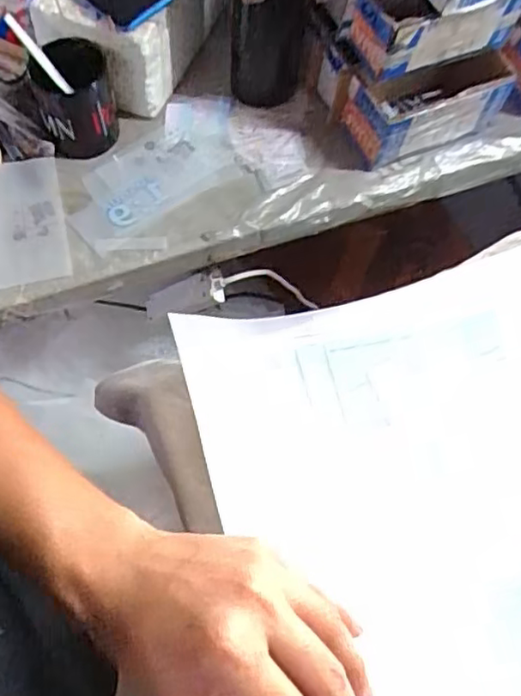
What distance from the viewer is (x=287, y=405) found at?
1.432 feet

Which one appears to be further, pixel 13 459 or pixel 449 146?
pixel 449 146

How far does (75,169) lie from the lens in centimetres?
69.6

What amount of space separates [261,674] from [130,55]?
1.994ft

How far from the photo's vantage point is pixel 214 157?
0.696 metres

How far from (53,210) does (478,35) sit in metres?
0.469

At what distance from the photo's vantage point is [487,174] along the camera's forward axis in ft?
2.420

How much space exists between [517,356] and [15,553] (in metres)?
0.360

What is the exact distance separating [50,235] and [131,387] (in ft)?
0.855

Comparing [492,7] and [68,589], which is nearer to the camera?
[68,589]

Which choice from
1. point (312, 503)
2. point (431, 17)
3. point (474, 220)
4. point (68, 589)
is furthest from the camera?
point (474, 220)

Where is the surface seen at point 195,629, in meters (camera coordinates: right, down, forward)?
(-0.027, 0.114, 0.253)

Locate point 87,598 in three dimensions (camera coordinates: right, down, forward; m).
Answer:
(-0.080, 0.115, 0.282)

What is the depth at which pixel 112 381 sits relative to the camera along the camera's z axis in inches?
19.39

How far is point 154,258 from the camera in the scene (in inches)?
25.55

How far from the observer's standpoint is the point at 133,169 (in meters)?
0.699

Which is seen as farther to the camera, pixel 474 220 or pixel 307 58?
pixel 474 220

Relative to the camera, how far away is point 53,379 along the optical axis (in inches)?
35.32

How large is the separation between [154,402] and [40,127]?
389 millimetres

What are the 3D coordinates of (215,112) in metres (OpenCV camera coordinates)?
(-0.054, -0.277, 0.724)

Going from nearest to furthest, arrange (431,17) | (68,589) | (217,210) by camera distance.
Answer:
(68,589)
(431,17)
(217,210)

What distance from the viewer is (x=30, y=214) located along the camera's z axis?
0.650m

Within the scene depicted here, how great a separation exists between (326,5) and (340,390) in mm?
439
